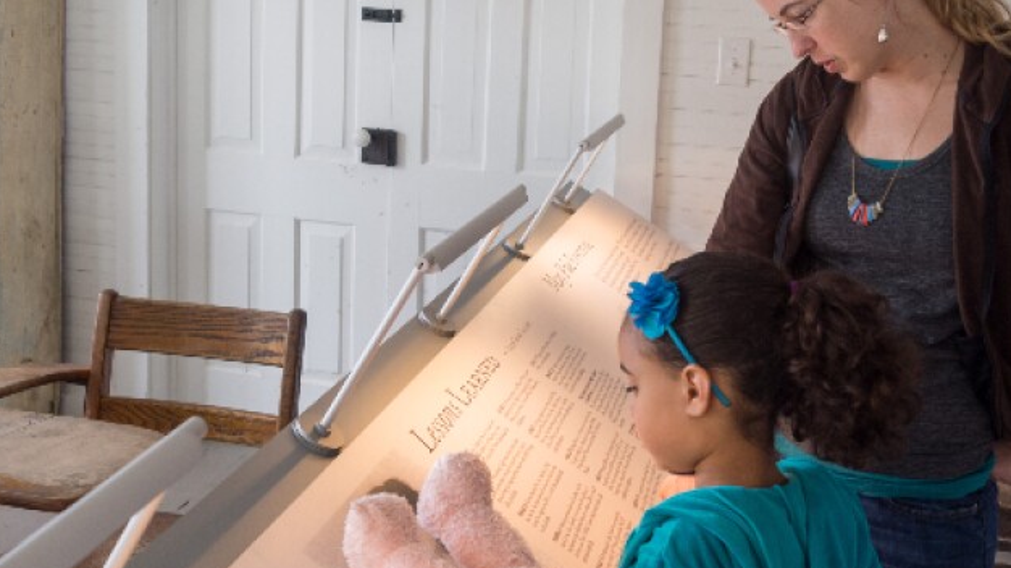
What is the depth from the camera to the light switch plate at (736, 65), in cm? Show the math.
Opposite edges: (733, 37), (733, 86)
True span parallel to the image plane ≈ 13.2 cm
Span in pixels = 86 − 37 = 49 px
Focal length ≈ 1450 px
Distance from the camera = focal length × true span ÷ span in pixels = 1450 × 13.2 ÷ 49 = 390.6 cm
